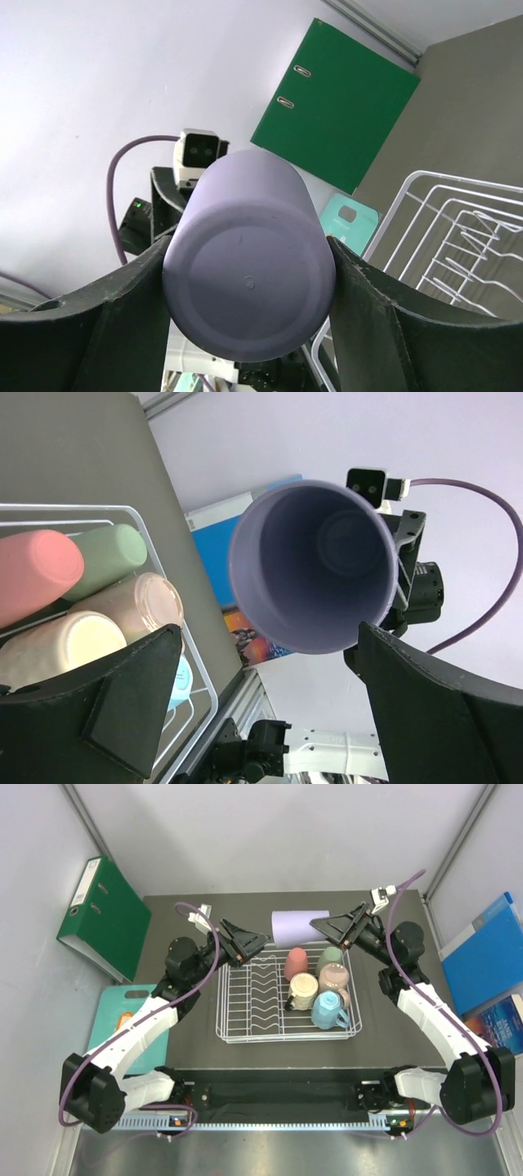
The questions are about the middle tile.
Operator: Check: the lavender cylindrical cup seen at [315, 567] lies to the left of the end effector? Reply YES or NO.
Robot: NO
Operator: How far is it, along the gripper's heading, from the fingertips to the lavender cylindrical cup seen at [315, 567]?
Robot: 86 millimeters
